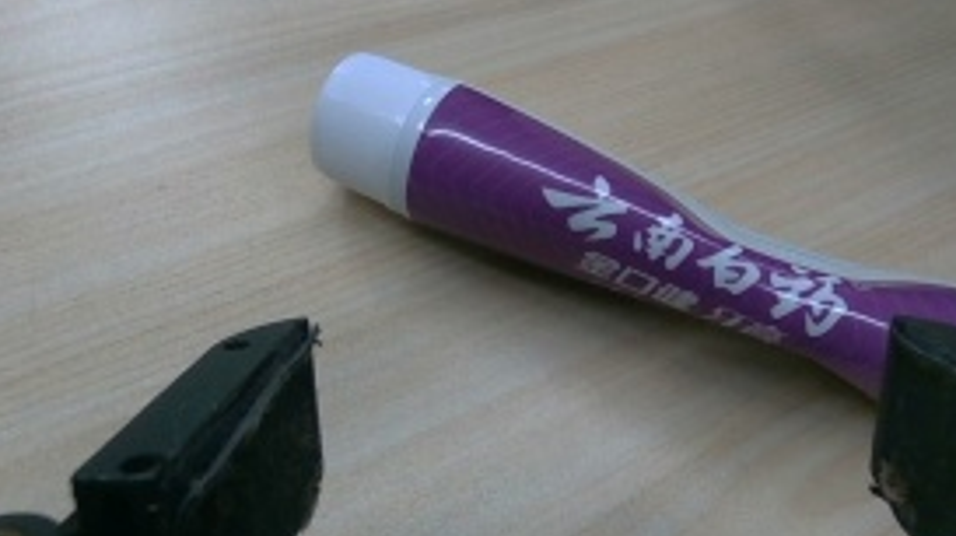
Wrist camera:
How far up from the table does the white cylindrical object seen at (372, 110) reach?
It's 2.9 centimetres tall.
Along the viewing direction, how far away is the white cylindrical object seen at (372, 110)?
It's about 13.8 centimetres away.
